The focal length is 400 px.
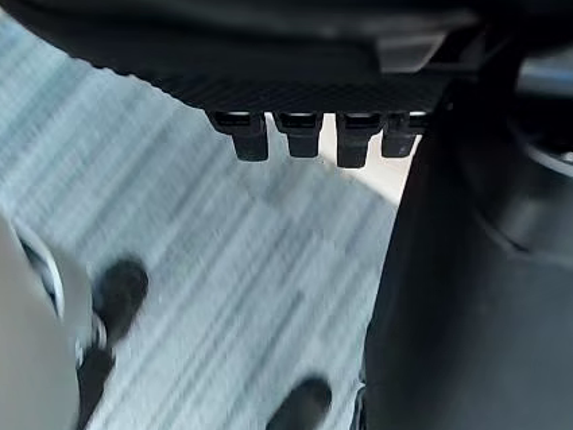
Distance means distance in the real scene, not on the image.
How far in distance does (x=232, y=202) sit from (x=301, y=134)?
487 millimetres

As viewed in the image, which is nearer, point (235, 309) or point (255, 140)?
point (255, 140)

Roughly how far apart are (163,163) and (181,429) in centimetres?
37.4

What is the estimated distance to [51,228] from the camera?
0.57 metres

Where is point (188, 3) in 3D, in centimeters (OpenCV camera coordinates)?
(-1.0, -2.3, 4.6)

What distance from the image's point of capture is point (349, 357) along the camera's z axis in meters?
0.62

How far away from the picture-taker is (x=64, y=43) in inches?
2.20

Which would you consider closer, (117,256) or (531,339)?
(531,339)

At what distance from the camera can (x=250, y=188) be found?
62.6 centimetres

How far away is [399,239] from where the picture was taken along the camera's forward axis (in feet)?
0.19

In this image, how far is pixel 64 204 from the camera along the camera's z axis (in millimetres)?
579

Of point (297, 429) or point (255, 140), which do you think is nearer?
point (255, 140)

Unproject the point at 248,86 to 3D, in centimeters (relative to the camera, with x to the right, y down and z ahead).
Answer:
(-0.6, -2.3, 7.3)

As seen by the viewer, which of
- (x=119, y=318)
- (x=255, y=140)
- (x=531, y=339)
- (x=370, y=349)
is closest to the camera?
(x=531, y=339)

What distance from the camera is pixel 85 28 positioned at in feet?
0.17

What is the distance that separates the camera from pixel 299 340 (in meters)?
0.61

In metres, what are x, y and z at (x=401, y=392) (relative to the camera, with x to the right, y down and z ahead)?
(0.016, 0.025, 0.055)

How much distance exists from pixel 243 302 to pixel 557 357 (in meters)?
0.58

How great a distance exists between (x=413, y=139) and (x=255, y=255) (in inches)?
19.86

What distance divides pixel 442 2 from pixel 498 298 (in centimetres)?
3.3

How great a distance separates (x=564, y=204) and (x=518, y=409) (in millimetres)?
28

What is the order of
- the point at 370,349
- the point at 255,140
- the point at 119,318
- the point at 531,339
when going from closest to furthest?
1. the point at 531,339
2. the point at 370,349
3. the point at 255,140
4. the point at 119,318

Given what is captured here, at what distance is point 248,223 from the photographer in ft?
2.03
